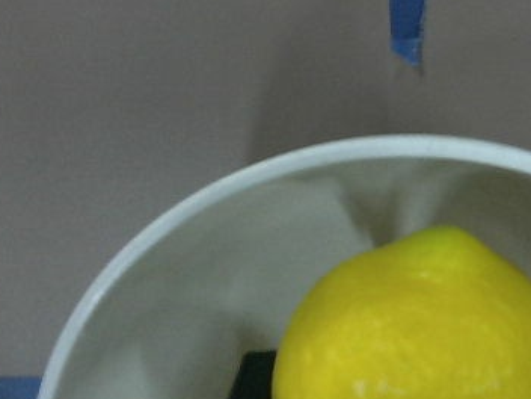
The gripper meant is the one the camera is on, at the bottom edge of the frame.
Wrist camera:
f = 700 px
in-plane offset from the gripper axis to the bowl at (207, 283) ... left: 5 centimeters, up: 2 centimeters
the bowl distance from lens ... 17 centimeters
